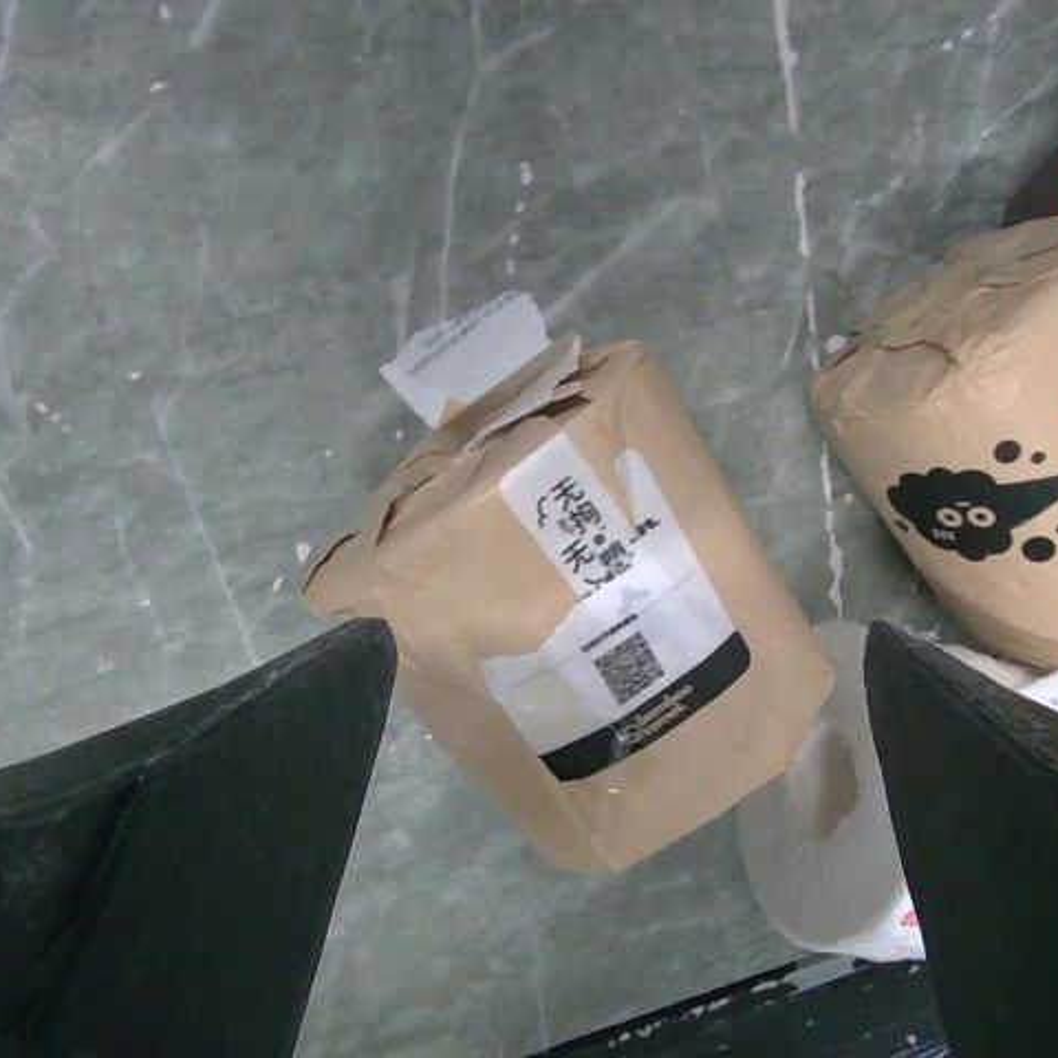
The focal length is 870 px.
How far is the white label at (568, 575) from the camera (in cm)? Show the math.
Actual span ≈ 7.6 cm
Endpoints: (512, 470), (654, 737)
Span in pixels = √((654 − 512)² + (737 − 470)²) = 302 px
Depth = focal length × actual span ÷ span in pixels = 870 × 7.6 ÷ 302 = 21.9 cm
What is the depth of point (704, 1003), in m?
0.35
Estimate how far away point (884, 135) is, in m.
0.32
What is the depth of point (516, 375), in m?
0.22
